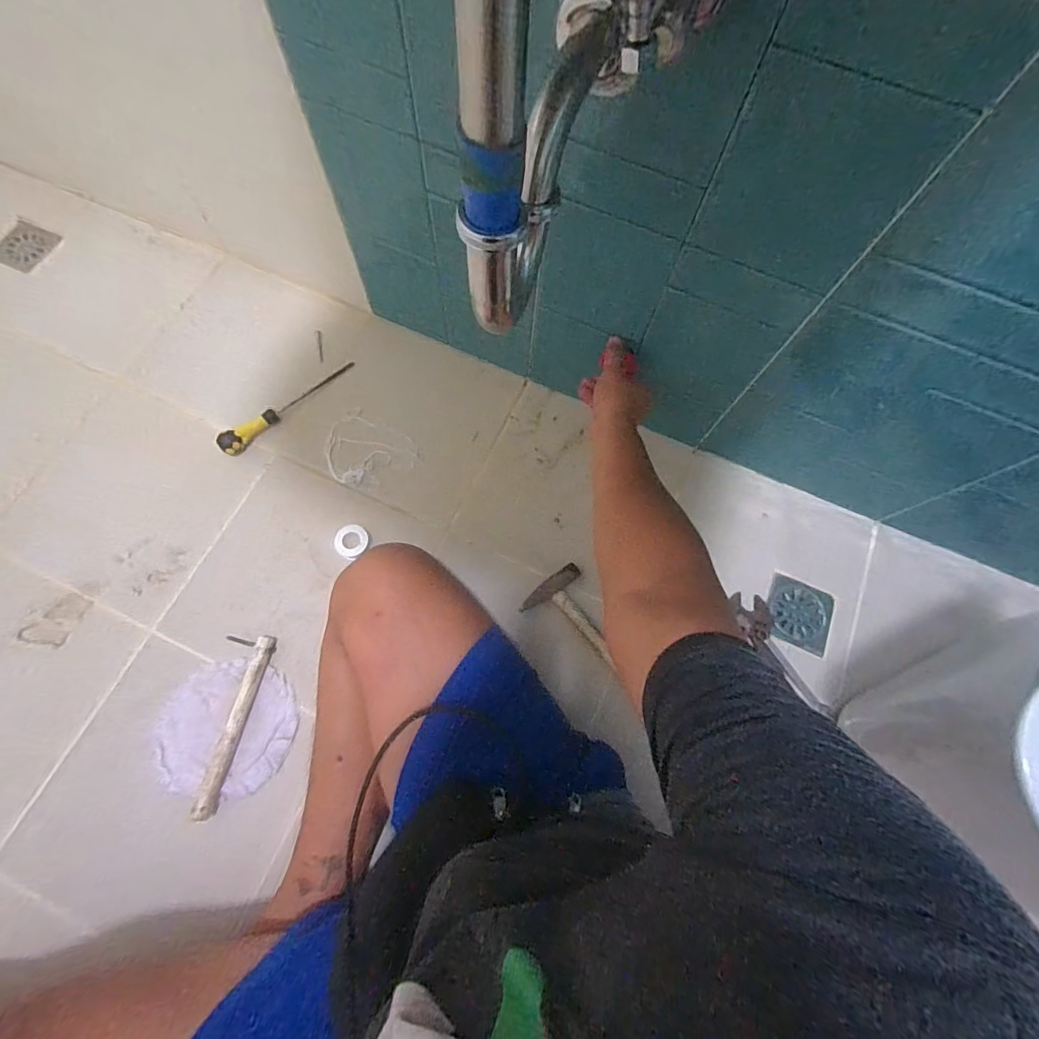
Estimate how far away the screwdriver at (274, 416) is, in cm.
76.4
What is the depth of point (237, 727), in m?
0.606
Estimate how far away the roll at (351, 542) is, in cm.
70.4
